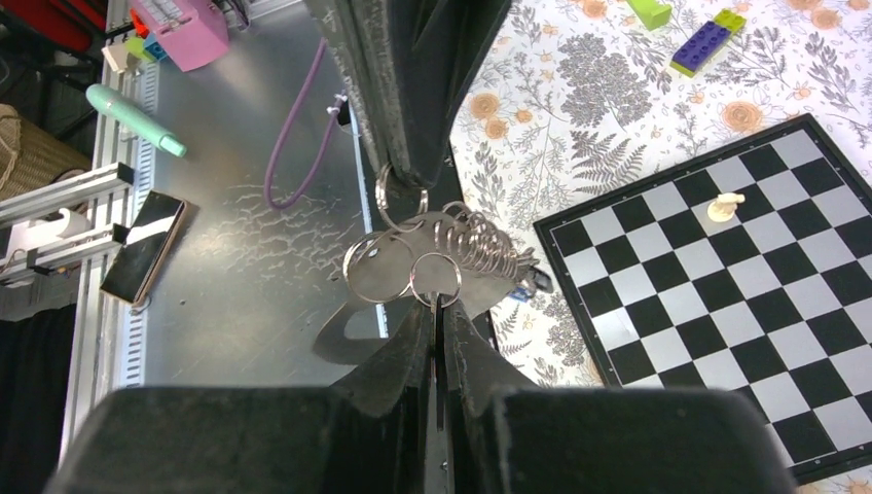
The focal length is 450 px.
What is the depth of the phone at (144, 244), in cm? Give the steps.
Physical span ≈ 15.9 cm
Opposite edges: (120, 298), (168, 196)
Span in the image = √((168 - 120)² + (298 - 196)²) = 113 px
Depth = focal length · physical span / span in the image = 450 · 15.9 / 113 = 63.3 cm
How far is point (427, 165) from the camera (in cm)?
13.4
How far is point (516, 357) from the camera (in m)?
0.484
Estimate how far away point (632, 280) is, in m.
0.461
